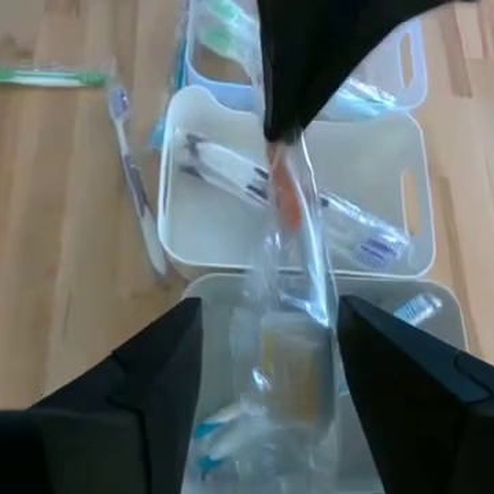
The TCP must translate sideways to align with the blue-accented toothbrush near x=120, y=102, by 0.117 m left.
Projected onto the approach axis, the distance from the fingertips to the blue-accented toothbrush near x=120, y=102 comes to 0.322 m.
Looking through the wrist camera, the vertical separation between the gripper's forward line and the blue-accented toothbrush near x=120, y=102 is 0.033 m up.
